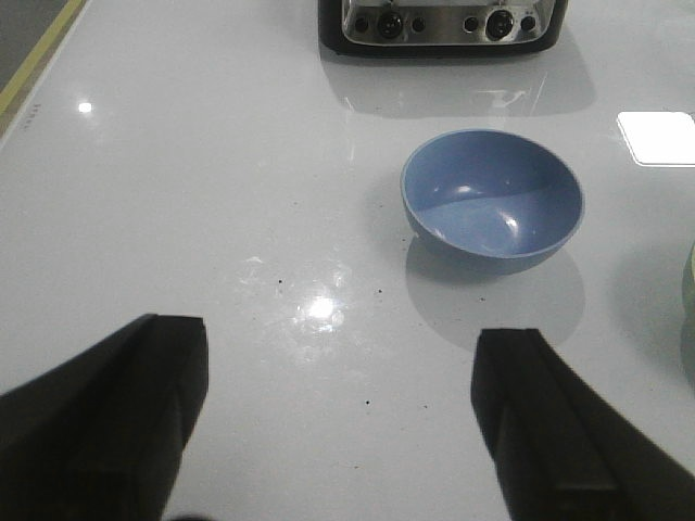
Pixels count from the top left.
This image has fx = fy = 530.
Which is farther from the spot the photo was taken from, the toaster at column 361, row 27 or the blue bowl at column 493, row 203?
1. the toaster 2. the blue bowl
1.
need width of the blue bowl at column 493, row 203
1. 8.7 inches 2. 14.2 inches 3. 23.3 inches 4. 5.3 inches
4.
